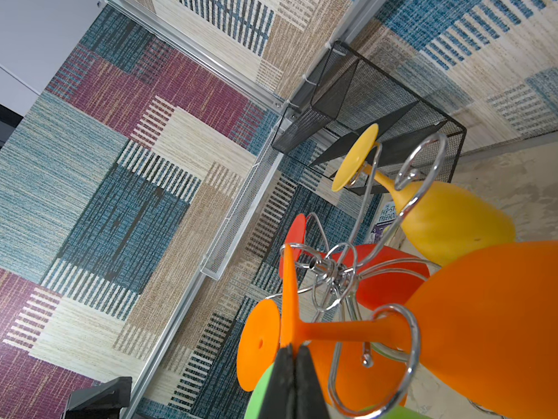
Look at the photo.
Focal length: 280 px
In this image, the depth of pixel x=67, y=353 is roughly 73 centimetres.
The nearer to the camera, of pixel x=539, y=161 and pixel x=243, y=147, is pixel x=539, y=161.
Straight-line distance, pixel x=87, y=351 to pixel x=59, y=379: 8 centimetres.
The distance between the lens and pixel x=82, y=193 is 74 centimetres.
